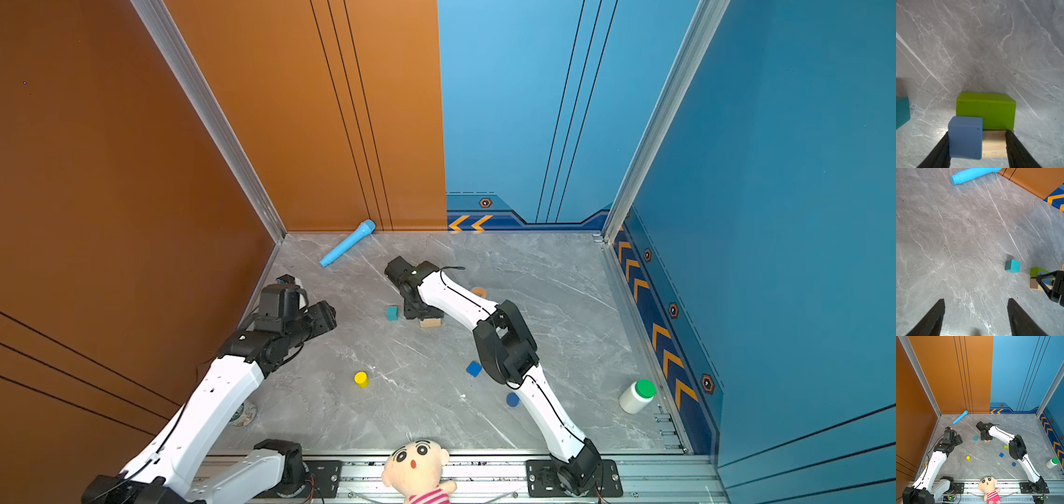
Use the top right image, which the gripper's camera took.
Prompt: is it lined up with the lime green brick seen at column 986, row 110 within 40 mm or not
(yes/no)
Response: Yes

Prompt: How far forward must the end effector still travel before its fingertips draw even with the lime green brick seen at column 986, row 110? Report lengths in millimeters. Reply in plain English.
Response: Measured along the approach axis, the fingertips are short of the lime green brick seen at column 986, row 110 by 10 mm.

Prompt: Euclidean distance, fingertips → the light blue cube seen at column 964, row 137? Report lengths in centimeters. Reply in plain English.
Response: Measured at the fingertips, my distance to the light blue cube seen at column 964, row 137 is 2.0 cm.

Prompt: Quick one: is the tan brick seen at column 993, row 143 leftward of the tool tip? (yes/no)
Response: No

